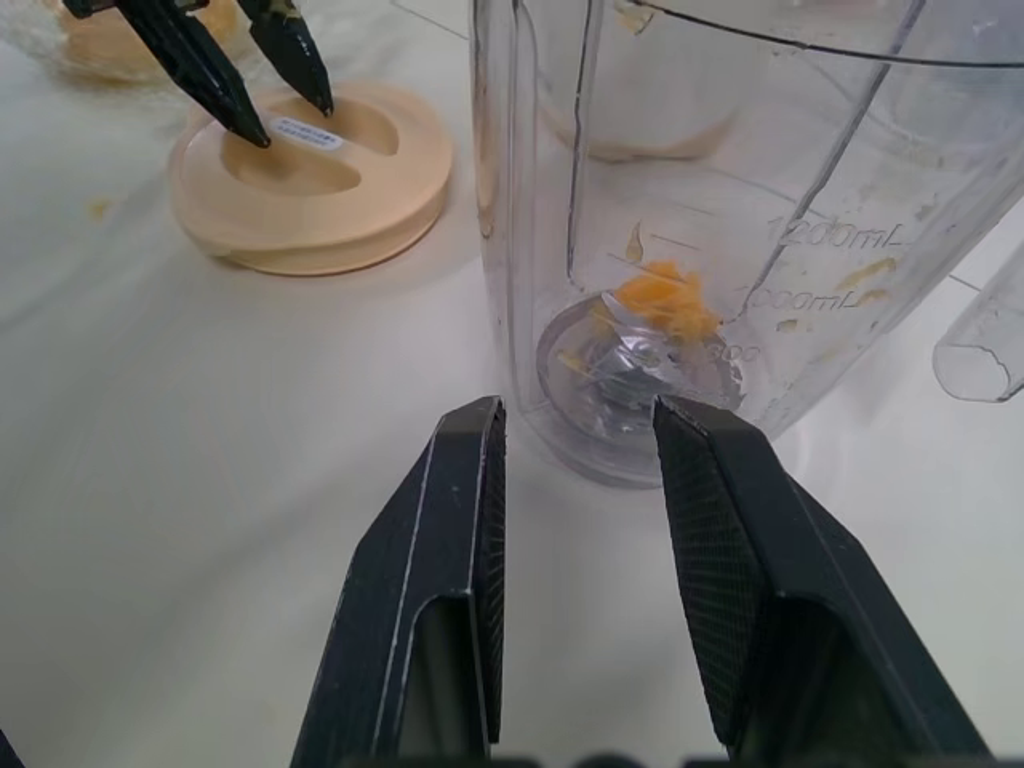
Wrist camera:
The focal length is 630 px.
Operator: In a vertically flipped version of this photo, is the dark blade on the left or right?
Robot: left
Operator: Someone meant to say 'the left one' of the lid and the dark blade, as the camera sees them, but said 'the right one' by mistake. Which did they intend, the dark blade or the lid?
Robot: the dark blade
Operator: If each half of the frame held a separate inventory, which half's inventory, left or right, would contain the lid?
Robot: left
